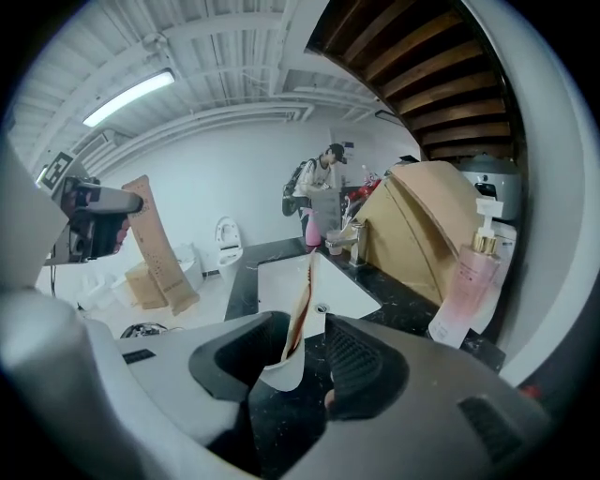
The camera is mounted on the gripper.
Which has the larger depth value, pixel (307, 349) or pixel (192, 234)?

pixel (192, 234)

Camera-to-pixel (210, 214) range?

2.13 m

Now find how far pixel (323, 148) is from pixel (375, 225).

2.65 m

